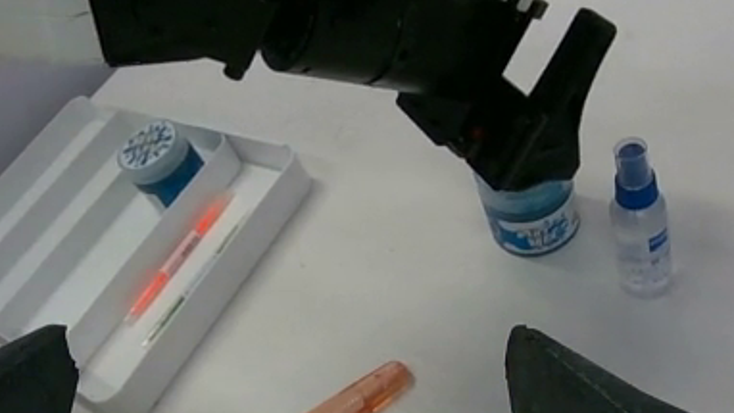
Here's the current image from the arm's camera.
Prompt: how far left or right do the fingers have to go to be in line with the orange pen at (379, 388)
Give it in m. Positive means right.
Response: 0.048

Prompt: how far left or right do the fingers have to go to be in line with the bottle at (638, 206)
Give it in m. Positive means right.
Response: 0.187

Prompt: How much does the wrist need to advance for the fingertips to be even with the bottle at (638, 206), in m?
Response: 0.212

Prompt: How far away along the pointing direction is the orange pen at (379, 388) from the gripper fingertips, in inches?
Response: 7.0

